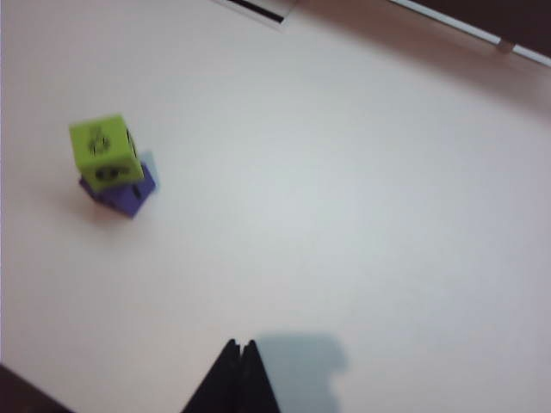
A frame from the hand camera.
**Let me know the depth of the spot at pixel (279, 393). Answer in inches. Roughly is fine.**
approximately 15 in

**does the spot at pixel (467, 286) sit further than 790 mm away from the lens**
no

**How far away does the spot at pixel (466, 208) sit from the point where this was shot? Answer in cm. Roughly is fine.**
approximately 48 cm

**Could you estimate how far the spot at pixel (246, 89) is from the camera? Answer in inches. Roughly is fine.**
approximately 21 in

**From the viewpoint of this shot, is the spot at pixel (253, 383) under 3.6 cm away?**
no

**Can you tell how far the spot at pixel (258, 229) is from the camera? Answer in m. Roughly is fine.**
approximately 0.46 m

